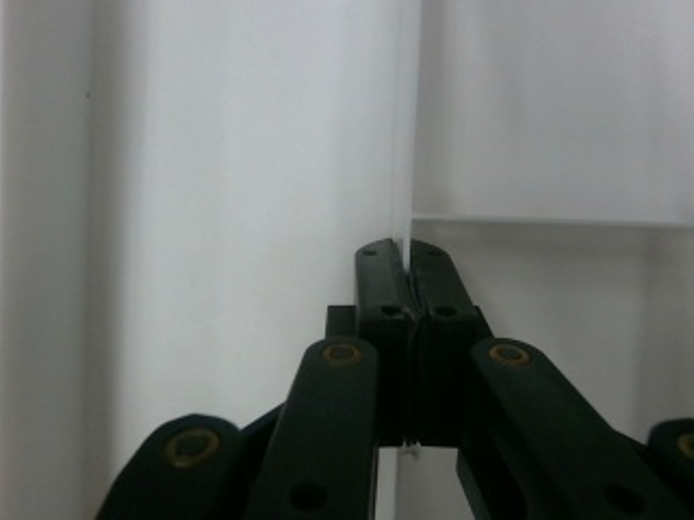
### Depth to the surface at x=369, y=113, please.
7.6 in.

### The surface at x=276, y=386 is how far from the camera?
7.7 in.

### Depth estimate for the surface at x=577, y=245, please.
7.6 in.

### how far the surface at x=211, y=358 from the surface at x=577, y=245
6.3 in.

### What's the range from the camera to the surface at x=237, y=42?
7.6 in.

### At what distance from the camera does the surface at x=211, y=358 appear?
7.8 in.

